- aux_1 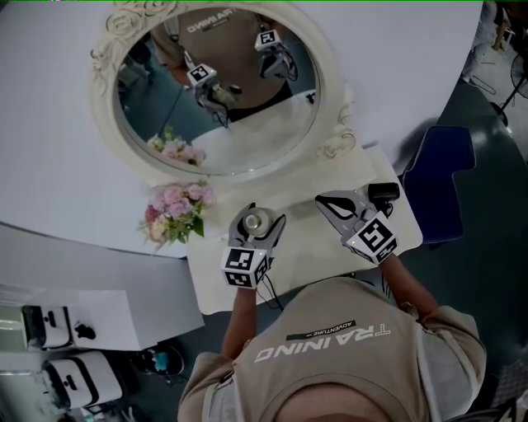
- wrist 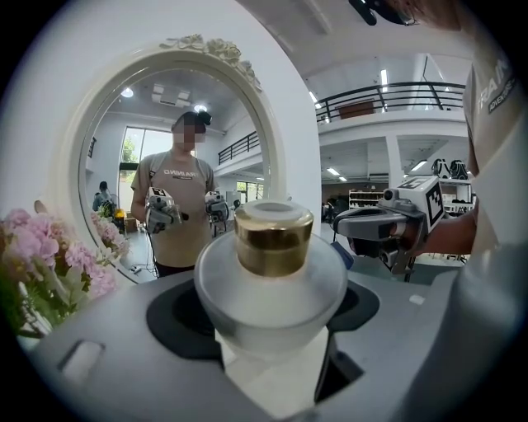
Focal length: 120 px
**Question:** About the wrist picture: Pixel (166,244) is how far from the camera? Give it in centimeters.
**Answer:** 52.2 cm

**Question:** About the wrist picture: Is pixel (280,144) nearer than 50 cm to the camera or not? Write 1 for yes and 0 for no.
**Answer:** 1

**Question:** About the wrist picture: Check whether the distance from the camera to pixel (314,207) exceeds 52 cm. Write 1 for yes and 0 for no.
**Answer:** 1

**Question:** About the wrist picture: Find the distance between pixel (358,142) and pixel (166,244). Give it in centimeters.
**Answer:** 323.2 cm

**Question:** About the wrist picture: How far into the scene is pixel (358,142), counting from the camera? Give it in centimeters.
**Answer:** 201.7 cm

